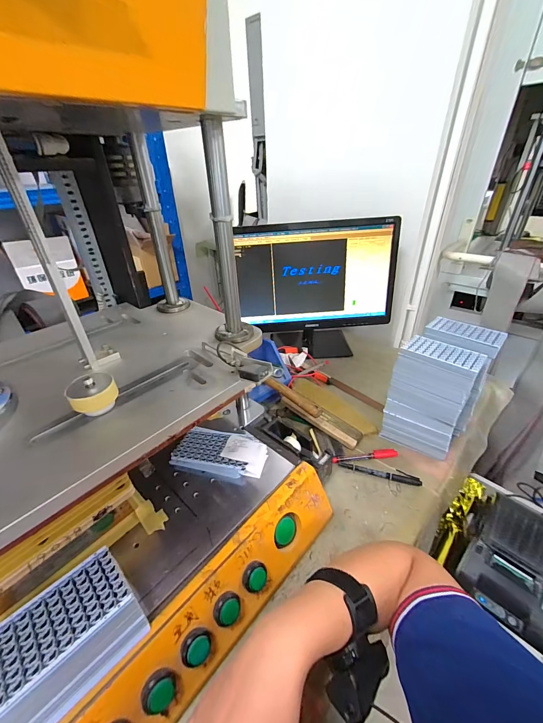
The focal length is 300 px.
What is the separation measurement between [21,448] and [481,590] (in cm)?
72.1

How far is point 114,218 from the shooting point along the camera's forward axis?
1.782ft

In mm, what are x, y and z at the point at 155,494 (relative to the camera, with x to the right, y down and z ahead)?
(-165, 190, 428)

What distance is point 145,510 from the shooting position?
408mm

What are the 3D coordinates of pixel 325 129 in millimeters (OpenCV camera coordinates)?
(148, -643, 834)

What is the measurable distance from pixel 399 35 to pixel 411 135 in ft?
0.618

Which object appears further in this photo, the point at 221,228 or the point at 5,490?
the point at 221,228

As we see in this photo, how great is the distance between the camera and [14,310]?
669 millimetres

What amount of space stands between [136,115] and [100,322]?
32.7 cm

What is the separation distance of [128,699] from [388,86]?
112.9 cm

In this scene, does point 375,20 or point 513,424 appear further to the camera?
point 513,424

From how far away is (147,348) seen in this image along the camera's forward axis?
0.462 m

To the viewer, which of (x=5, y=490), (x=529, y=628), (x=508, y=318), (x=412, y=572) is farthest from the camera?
(x=508, y=318)

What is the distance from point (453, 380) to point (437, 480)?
19.1 cm

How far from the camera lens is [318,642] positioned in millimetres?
239

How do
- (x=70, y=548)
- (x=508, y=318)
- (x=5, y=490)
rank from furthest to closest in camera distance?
(x=508, y=318) > (x=70, y=548) > (x=5, y=490)

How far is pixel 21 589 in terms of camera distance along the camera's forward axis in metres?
0.333

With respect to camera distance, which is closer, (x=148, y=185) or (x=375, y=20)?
(x=148, y=185)

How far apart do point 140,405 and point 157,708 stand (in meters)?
0.287

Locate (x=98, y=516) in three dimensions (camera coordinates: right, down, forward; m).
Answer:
(-0.206, 0.185, 0.361)

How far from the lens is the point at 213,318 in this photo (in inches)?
21.39

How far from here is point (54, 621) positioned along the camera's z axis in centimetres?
26.1

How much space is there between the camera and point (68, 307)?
1.218 ft
